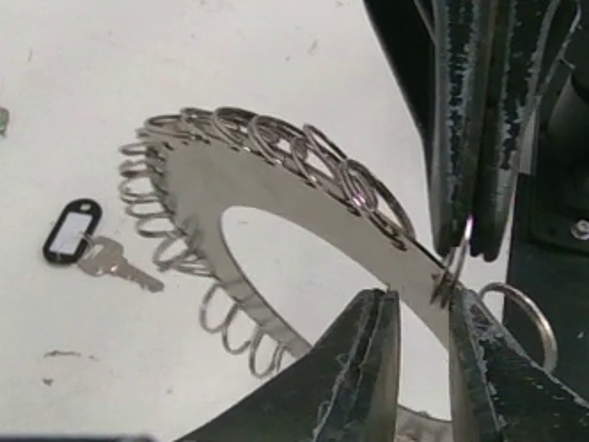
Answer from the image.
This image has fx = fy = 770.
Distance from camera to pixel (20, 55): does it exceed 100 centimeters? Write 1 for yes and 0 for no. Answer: 0
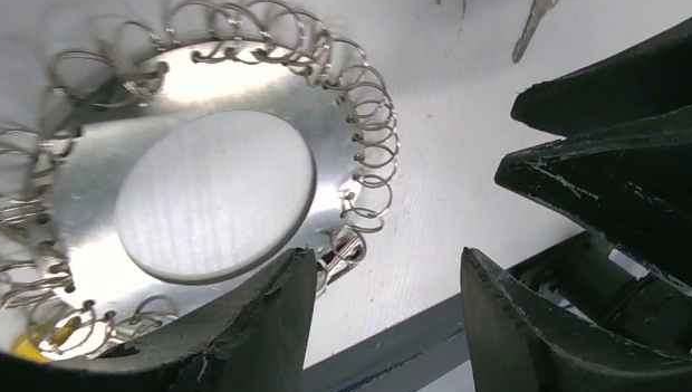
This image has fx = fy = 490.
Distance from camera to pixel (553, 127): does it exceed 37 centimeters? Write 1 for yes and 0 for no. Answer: 0
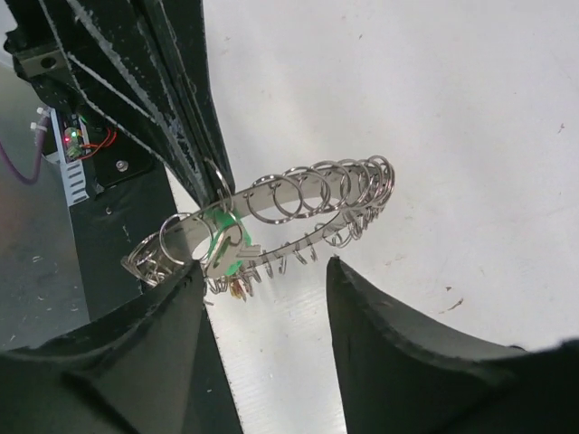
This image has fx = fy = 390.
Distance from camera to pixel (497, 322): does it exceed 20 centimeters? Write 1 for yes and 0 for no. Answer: 1
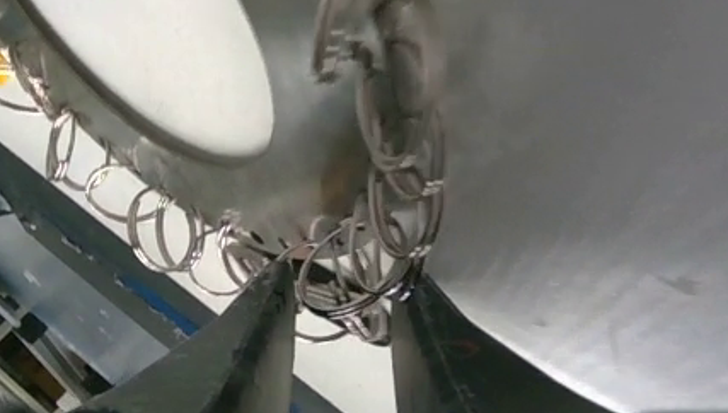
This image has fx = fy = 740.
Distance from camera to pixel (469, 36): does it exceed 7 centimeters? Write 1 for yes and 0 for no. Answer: 1
